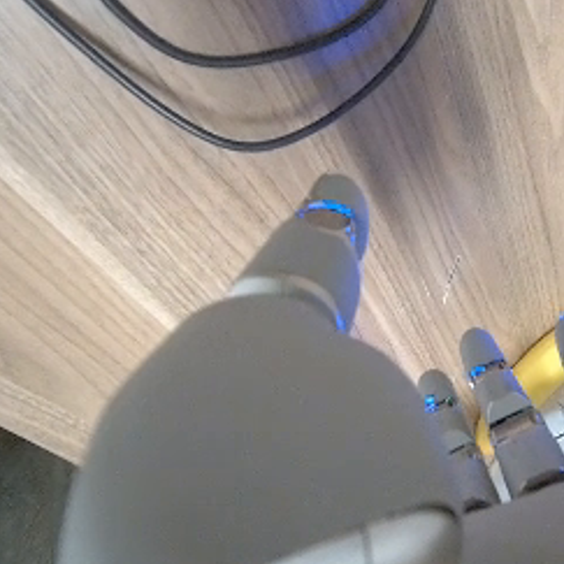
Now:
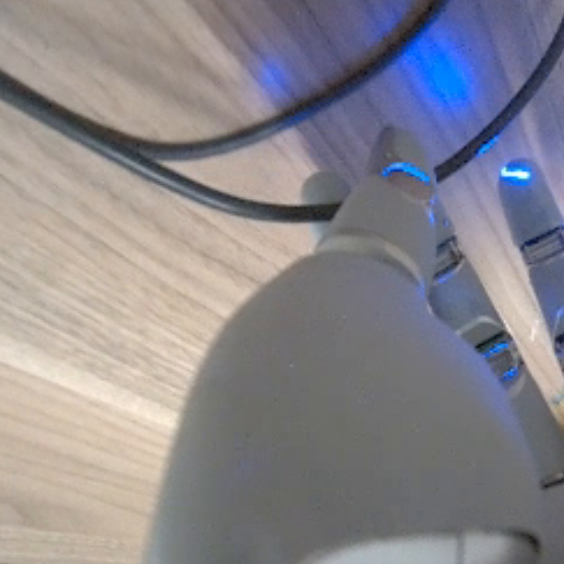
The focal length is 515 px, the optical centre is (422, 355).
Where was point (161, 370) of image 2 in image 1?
[144, 245]
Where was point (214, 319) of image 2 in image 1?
[192, 210]
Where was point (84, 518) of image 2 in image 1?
[53, 381]
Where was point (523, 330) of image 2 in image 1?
[437, 290]
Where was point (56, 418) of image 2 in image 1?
[56, 269]
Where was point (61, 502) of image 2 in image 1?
[39, 357]
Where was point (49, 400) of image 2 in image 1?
[55, 249]
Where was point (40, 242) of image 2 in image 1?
[82, 110]
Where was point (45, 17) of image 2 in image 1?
out of view
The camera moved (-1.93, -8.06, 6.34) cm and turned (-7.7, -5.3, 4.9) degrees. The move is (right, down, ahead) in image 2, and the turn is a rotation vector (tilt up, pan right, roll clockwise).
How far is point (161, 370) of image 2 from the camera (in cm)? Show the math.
Same point in image 1: (144, 245)
Lens distortion: small, but non-square pixels can throw off triangulation
Estimated depth ≈ 20.2 cm
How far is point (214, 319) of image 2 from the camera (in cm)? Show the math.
Same point in image 1: (192, 210)
Lens distortion: small, but non-square pixels can throw off triangulation
Estimated depth ≈ 19.6 cm
